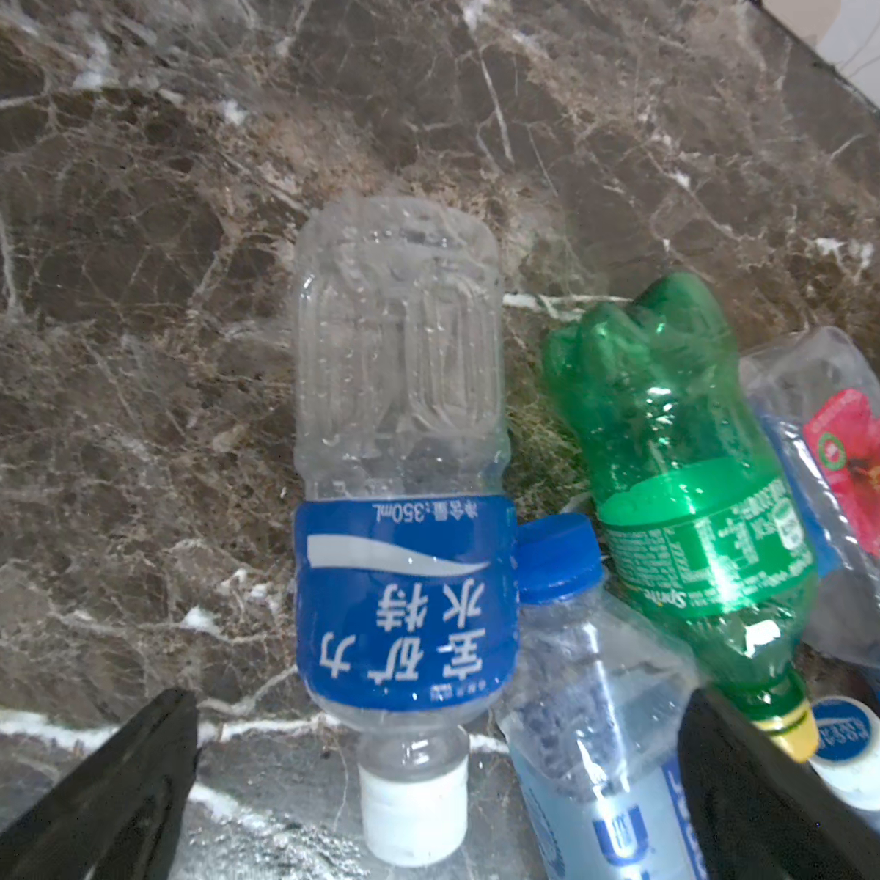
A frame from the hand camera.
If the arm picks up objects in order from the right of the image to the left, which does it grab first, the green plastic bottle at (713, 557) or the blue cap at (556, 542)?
The green plastic bottle.

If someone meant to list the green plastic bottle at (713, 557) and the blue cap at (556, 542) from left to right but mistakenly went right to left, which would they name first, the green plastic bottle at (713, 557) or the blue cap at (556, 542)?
The green plastic bottle.

